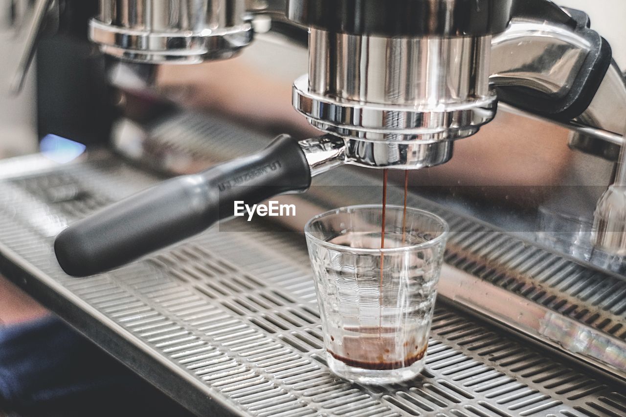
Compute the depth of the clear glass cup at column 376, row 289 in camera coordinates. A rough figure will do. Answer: 50 cm.
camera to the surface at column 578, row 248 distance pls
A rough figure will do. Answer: 54 cm.
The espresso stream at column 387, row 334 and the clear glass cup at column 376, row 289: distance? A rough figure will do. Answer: 2 cm.
